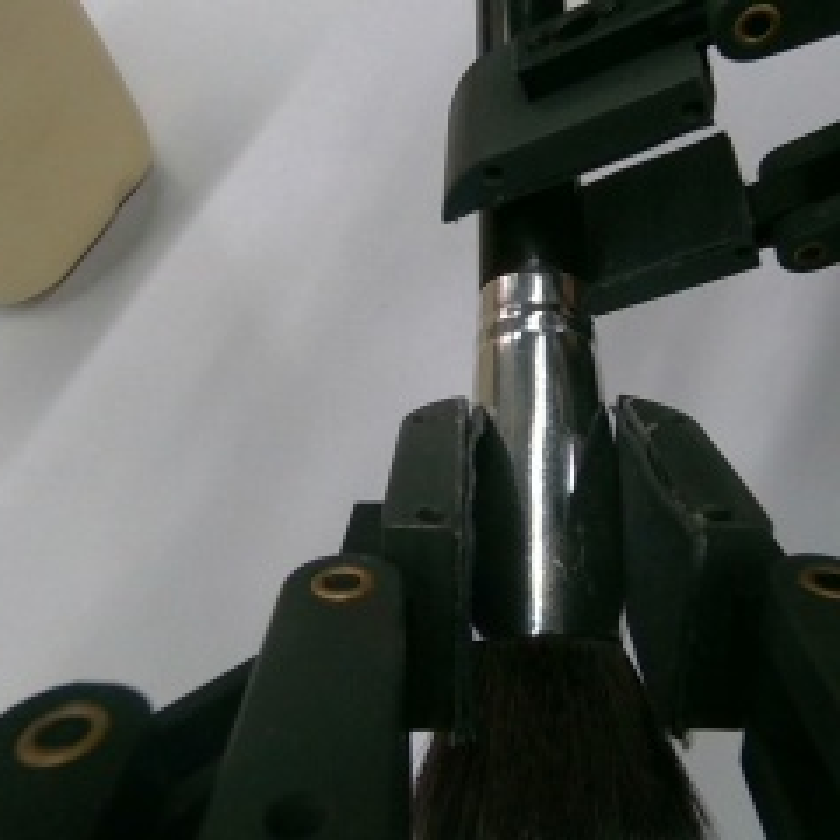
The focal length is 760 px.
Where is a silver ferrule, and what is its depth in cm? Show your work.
Position in the image: (544, 463)
Endpoints: (547, 274), (547, 631)
Size in pixels = 631 − 274 = 357 px
Physical size ≈ 4.2 cm
Depth = focal length × physical size ÷ size in pixels = 760 × 4.2 ÷ 357 = 8.9 cm
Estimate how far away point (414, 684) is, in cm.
7.2
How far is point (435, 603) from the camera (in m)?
0.071
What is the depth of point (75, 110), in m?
0.219
